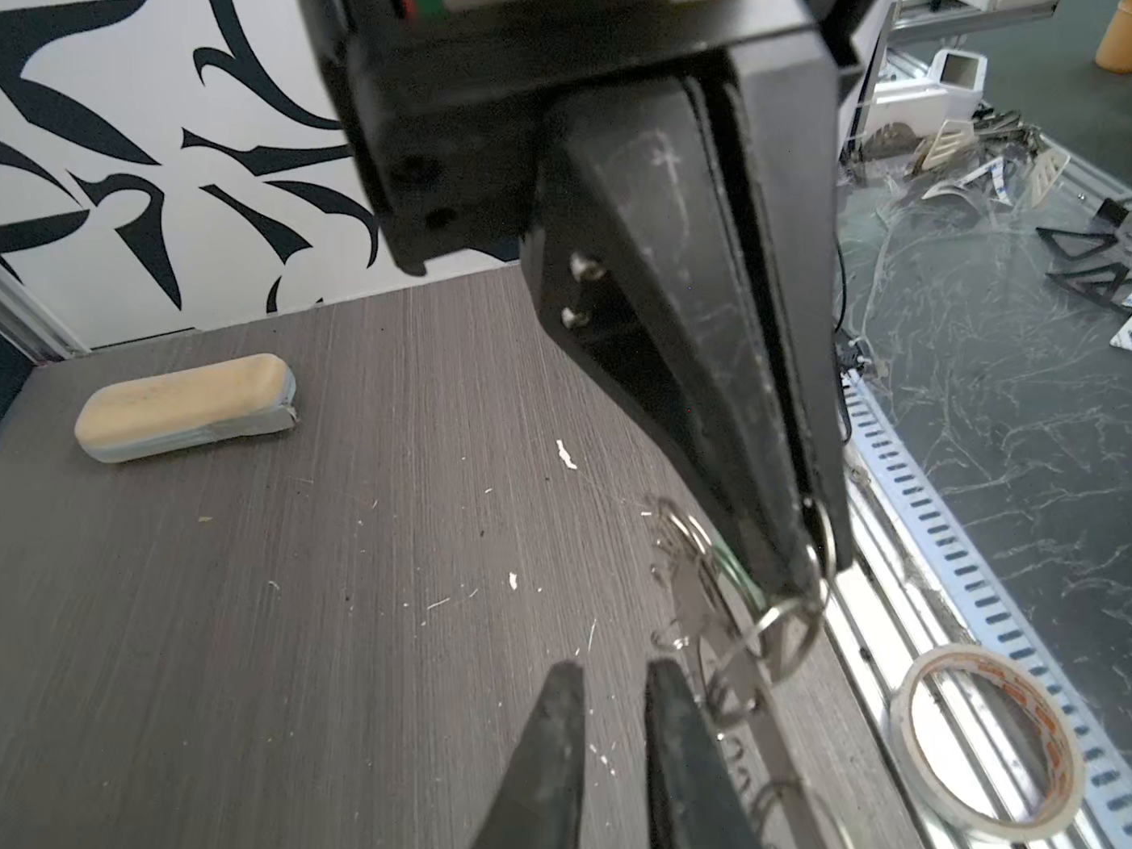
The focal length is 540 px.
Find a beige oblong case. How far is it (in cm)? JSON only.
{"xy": [143, 417], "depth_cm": 48.9}
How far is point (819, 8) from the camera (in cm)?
10.1
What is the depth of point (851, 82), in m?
0.113
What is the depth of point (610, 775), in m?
0.331
